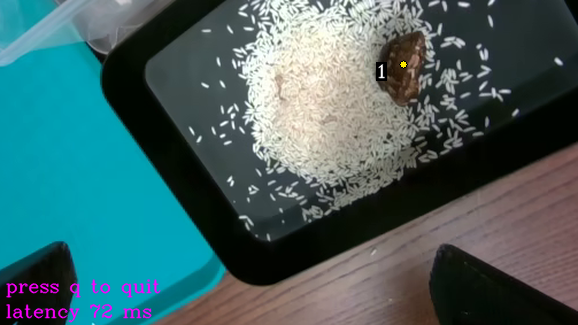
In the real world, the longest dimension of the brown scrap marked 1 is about 0.041 m.
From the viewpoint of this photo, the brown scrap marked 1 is 0.220 m away.
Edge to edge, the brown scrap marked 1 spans 0.025 m.
